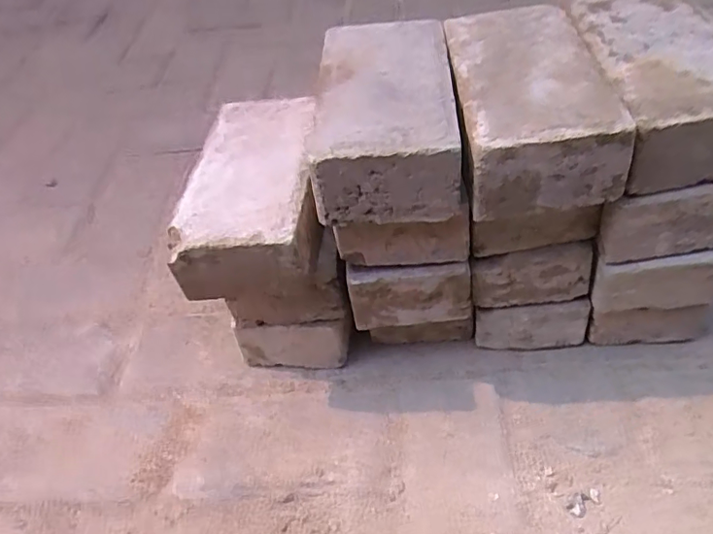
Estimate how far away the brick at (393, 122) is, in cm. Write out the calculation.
Endpoints: (384, 22), (384, 223)
Physical span: about 16.2 cm
Span in the image = 223 - 22 = 201 px
Focal length: about 570 px
Distance = focal length * physical span / span in the image = 570 * 16.2 / 201 = 45.9 cm
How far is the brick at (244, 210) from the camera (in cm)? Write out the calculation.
Endpoints: (235, 102), (235, 297)
Physical span: about 17.1 cm
Span in the image = 297 - 102 = 195 px
Distance = focal length * physical span / span in the image = 570 * 17.1 / 195 = 50.0 cm
